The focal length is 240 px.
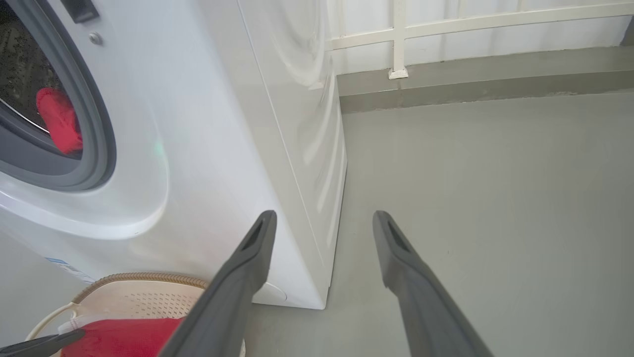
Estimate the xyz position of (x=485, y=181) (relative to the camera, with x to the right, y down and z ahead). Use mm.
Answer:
(393, -43, 557)

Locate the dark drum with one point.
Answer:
[20,64]

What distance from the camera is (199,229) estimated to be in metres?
0.279

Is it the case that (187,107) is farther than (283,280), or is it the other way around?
(283,280)

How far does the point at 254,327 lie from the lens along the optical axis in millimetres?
420

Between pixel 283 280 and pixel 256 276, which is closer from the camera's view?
pixel 256 276

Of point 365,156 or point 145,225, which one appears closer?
point 145,225

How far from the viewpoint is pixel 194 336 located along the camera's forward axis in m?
0.057

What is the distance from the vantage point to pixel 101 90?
19.3cm

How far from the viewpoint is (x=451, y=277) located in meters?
0.414

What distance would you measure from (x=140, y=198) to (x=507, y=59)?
119.0 cm

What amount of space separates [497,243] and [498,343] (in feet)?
0.596

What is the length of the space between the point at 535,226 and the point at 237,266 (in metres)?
0.576

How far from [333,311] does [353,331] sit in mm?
46

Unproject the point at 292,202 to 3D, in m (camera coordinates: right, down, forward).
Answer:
(-0.026, 0.003, 0.260)

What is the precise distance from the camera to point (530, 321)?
13.39 inches

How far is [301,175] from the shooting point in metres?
0.290

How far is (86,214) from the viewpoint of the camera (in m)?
0.335
